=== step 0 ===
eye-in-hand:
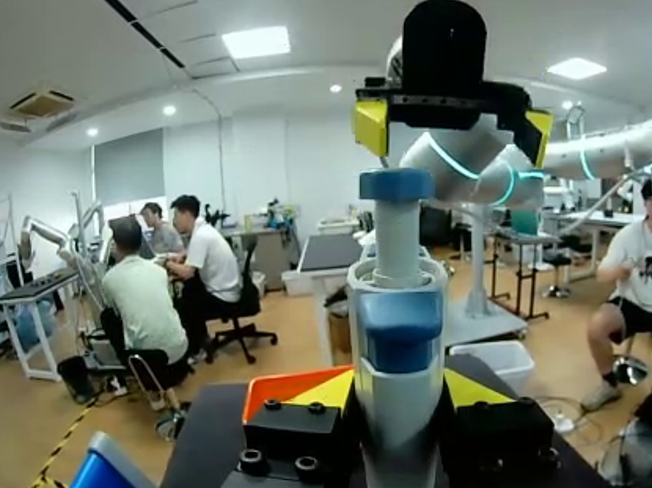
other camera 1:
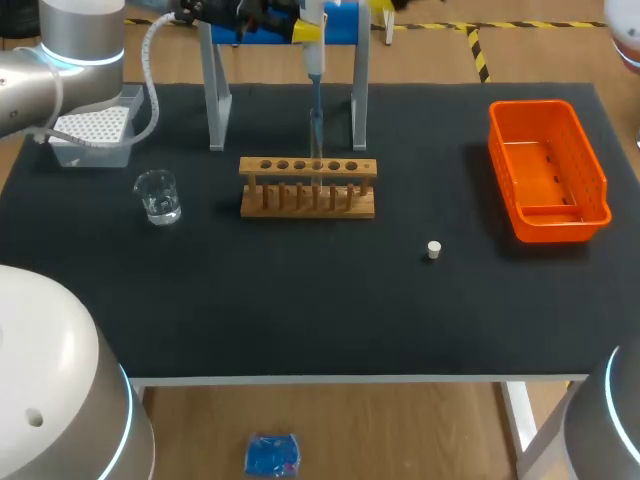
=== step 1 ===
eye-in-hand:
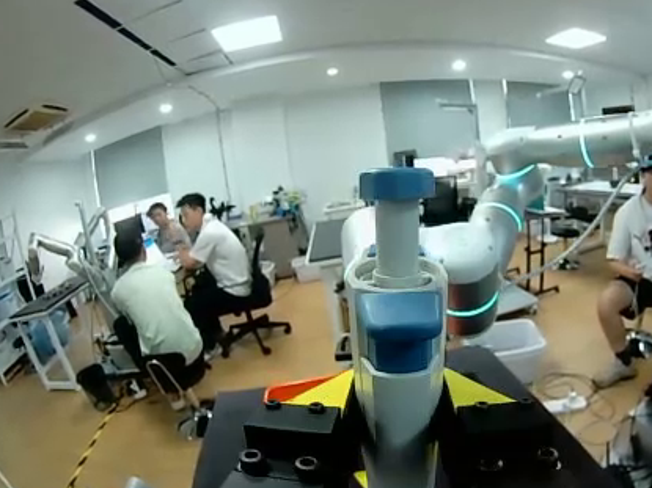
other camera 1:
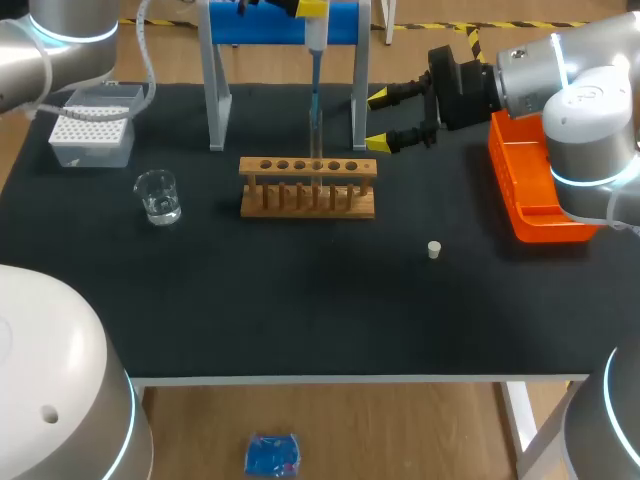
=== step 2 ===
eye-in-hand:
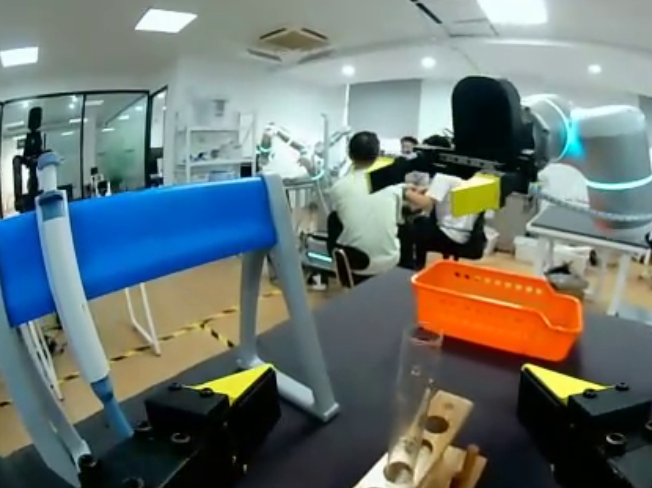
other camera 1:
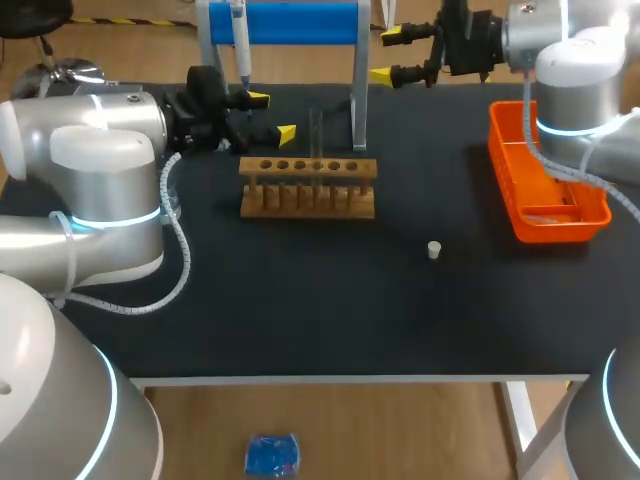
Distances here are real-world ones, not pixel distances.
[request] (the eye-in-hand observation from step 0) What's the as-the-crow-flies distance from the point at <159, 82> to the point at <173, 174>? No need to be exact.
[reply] approximately 7 feet
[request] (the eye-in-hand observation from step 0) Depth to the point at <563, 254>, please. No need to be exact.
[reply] approximately 10 feet
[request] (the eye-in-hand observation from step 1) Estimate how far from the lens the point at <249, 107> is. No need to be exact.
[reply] approximately 16 feet
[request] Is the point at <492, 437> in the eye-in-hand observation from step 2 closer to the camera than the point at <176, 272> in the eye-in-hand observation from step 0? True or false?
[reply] true
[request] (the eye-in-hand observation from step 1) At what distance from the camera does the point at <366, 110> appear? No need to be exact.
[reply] approximately 17 feet
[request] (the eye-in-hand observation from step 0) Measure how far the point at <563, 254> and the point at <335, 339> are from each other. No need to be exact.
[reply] approximately 9 feet
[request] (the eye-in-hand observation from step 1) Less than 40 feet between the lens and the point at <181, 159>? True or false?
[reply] true
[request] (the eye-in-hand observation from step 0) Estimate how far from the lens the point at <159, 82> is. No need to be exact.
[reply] approximately 10 feet
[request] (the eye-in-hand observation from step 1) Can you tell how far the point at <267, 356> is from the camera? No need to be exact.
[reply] approximately 8 feet
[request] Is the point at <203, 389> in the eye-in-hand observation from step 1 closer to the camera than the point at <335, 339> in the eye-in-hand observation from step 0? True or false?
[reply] true
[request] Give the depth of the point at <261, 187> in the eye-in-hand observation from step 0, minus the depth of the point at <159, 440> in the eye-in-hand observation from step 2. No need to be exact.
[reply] 16 feet
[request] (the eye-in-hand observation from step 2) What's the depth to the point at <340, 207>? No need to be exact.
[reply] approximately 6 feet
